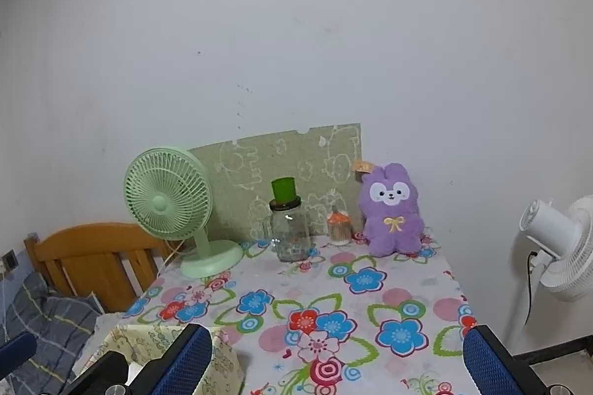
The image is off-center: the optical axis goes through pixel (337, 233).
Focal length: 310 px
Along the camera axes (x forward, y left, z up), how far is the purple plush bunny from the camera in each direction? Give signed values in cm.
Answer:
(65.9, -12.0, 6.5)
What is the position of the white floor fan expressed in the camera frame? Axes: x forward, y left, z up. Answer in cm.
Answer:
(58.2, -57.7, -1.8)
